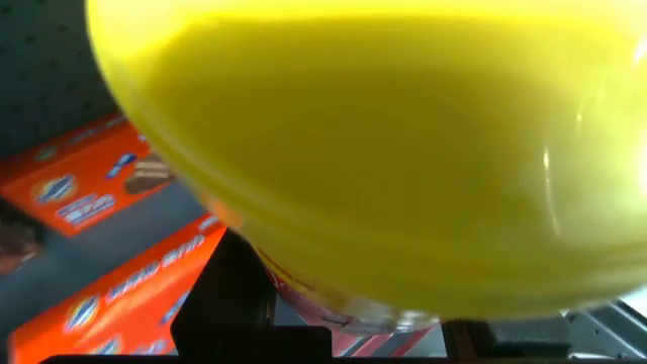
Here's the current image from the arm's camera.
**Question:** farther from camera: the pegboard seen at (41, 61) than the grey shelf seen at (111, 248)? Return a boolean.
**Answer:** False

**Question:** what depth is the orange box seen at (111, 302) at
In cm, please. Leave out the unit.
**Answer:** 20.0

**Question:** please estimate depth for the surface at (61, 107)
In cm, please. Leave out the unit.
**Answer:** 32.1

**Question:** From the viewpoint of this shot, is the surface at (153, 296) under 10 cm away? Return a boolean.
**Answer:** False

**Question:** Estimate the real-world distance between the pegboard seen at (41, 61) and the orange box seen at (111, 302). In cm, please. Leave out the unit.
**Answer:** 23.9

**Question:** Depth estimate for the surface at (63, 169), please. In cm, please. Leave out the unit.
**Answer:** 31.8

